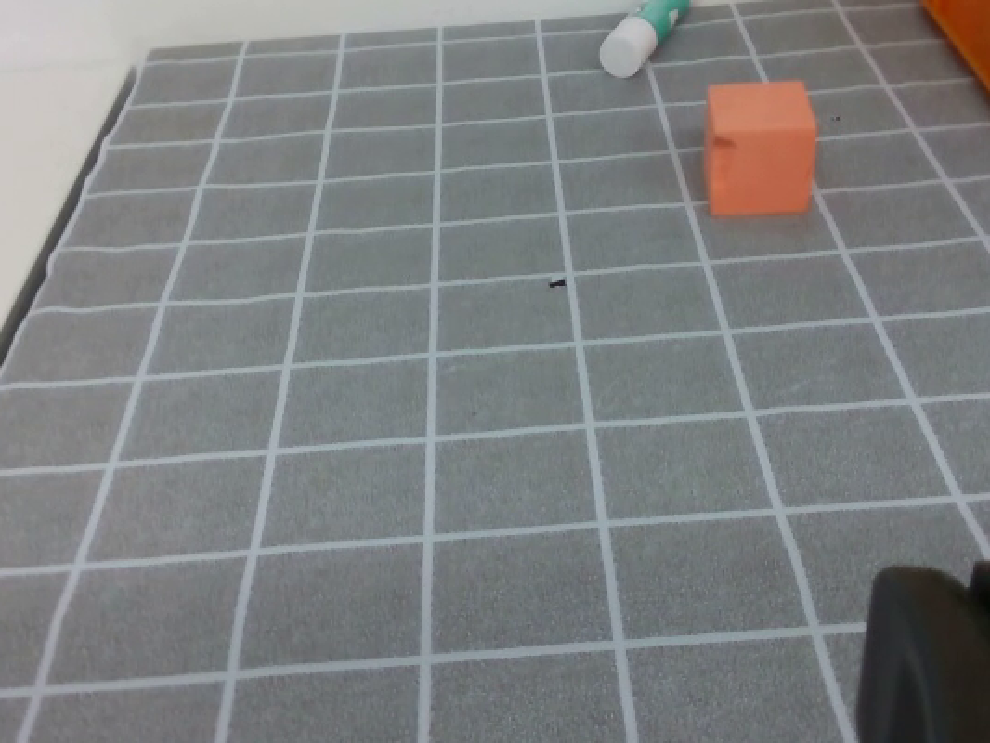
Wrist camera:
To pick up the orange cube, how wide is it across (meters)? 0.04 meters
What's the depth to the orange cube (meters)? 0.41 meters
